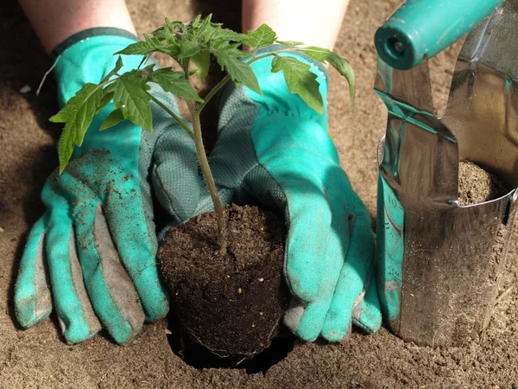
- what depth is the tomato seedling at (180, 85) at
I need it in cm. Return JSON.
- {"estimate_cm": 54.2}
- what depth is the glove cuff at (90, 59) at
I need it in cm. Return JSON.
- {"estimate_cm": 78.1}
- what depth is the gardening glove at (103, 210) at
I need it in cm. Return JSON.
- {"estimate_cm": 70.0}
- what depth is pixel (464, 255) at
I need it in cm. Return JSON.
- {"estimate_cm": 63.9}
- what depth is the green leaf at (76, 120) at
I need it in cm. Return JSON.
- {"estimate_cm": 54.2}
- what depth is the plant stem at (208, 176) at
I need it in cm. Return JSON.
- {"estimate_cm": 61.4}
